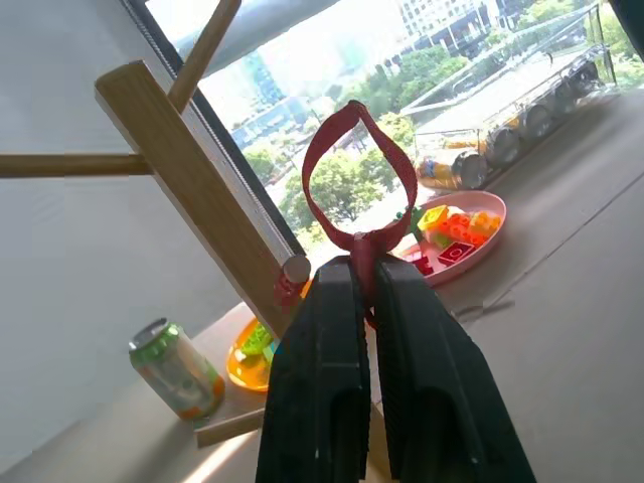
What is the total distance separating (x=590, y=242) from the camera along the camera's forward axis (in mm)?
367

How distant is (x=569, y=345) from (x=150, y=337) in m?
0.416

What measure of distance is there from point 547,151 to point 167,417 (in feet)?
2.115

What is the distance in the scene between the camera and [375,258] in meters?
0.095

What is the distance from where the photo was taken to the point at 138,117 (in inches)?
6.75

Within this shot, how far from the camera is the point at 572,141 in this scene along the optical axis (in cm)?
55.7

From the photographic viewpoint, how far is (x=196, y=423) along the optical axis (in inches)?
18.50

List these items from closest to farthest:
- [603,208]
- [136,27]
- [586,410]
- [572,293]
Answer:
[586,410], [572,293], [603,208], [136,27]

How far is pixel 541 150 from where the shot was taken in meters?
0.584

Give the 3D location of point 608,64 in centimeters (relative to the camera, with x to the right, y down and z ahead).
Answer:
(43.5, -27.1, 59.6)

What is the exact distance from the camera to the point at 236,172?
81.9cm

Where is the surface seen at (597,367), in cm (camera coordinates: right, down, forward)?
(18.1, 8.3, 25.8)

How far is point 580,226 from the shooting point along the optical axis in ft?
1.285

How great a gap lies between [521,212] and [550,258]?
0.342 ft

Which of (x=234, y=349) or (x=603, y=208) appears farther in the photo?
(x=234, y=349)

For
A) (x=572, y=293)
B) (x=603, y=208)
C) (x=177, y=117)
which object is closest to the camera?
(x=177, y=117)

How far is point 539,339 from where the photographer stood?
30.4 cm

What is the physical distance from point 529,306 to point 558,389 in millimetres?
94

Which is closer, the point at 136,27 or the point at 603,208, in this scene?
the point at 603,208

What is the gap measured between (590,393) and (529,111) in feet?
1.469

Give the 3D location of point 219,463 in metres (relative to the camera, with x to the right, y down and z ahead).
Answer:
(-0.100, 0.216, 0.385)

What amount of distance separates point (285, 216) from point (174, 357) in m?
0.468

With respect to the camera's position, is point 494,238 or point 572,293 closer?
point 572,293
